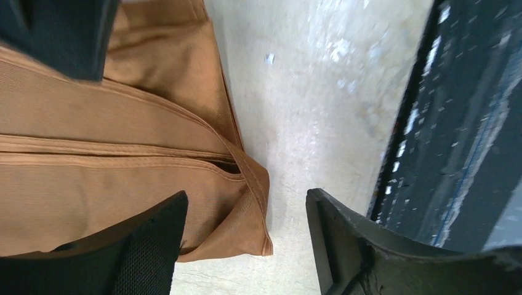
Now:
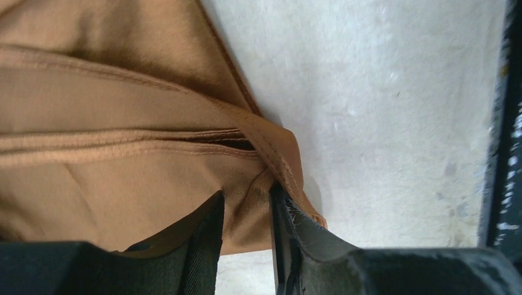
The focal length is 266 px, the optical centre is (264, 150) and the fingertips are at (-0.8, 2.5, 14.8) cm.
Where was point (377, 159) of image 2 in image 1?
[300, 222]
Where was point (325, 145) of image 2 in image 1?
[273, 204]
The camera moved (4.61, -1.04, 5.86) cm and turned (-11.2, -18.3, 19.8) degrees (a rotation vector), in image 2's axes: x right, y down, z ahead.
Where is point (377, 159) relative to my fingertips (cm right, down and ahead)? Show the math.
Match in image 1: (300, 222)
Lens distortion: small
Without the rotation = (300, 222) rotated by (11.2, 18.3, -19.8) degrees = (406, 141)
Parallax in x = 406 − 377 = 29 px
Pixels from centre = 406 − 264 = 142 px
Depth = (focal length × move right − pixels from centre × move ahead) ÷ parallax = (266 × 4.61 − 142 × 5.86) ÷ 29 = (1226.26 − 832.12) ÷ 29 = 394.14 ÷ 29 = 13.6 cm
Right of the camera = (x − centre x) × depth ÷ focal length = (377 − 264) × 13.6 ÷ 266 = 5.8 cm
Down from the camera = (y − centre y) × depth ÷ focal length = (159 − 150) × 13.6 ÷ 266 = 0.5 cm
From the fingertips = (right, down, depth) − fingertips = (5.8, 0.5, 13.6) − (-0.8, 2.5, 14.8) = (6.6, -2.0, -1.2) cm
Would the fingertips close on that exact spot? no
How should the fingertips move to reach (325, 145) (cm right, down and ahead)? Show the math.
Match in image 1: (273, 204)
Lens distortion: small
Without the rotation = (273, 204) rotated by (11.2, 18.3, -19.8) degrees = (370, 132)
Parallax in x = 370 − 325 = 45 px
Pixels from centre = 370 − 264 = 106 px
Depth = (focal length × move right − pixels from centre × move ahead) ÷ parallax = (266 × 4.61 − 106 × 5.86) ÷ 45 = (1226.26 − 621.16) ÷ 45 = 605.1 ÷ 45 = 13.4 cm
Right of the camera = (x − centre x) × depth ÷ focal length = (325 − 264) × 13.4 ÷ 266 = 3.1 cm
Down from the camera = (y − centre y) × depth ÷ focal length = (145 − 150) × 13.4 ÷ 266 = -0.3 cm
From the fingertips = (right, down, depth) − fingertips = (3.1, -0.3, 13.4) − (-0.8, 2.5, 14.8) = (3.9, -2.8, -1.4) cm
Would the fingertips close on that exact spot? no
